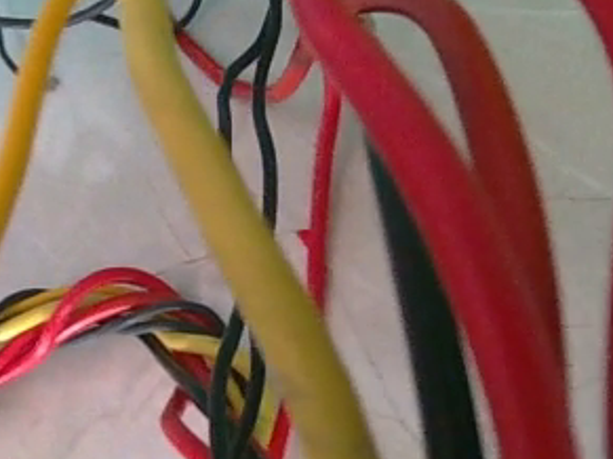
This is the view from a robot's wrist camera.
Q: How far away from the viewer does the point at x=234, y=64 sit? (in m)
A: It's roughly 0.153 meters from the lens.
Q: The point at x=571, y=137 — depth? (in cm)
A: Looks like 11.8 centimeters.
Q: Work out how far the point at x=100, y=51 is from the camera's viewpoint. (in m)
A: About 0.179 meters from the camera.
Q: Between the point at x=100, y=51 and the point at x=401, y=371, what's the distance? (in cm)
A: That's roughly 10.1 centimeters.
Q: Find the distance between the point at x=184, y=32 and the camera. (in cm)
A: Its depth is about 16.5 centimeters.
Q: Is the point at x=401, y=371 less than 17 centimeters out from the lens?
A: yes
